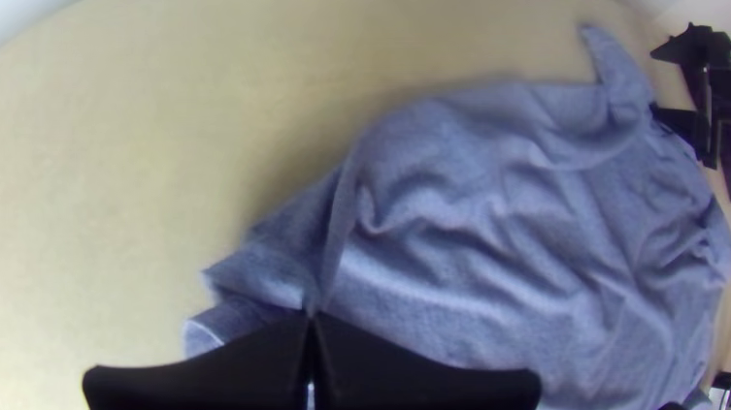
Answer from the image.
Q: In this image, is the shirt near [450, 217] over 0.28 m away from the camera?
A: No.
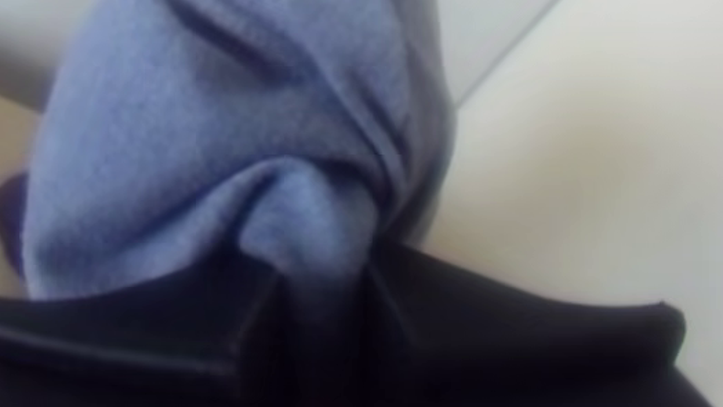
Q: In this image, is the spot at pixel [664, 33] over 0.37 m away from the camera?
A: Yes.
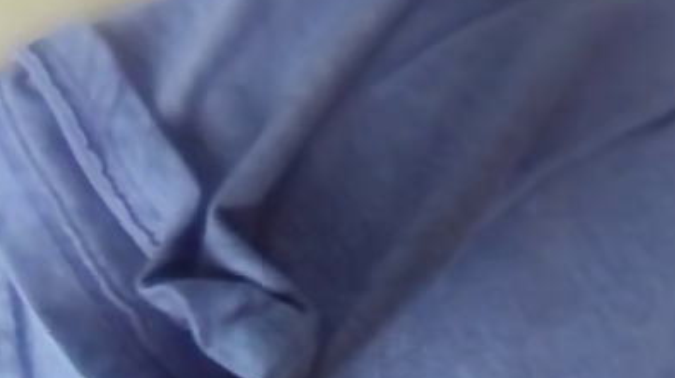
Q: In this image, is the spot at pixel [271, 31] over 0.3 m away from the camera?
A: No.
